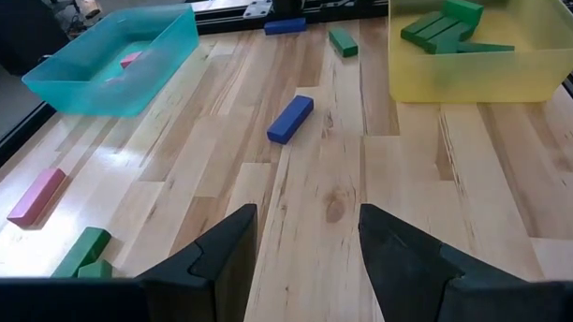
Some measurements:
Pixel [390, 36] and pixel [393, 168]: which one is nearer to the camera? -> pixel [393, 168]
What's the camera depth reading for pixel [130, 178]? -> 36.5 centimeters
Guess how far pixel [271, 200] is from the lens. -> 30.8 centimeters
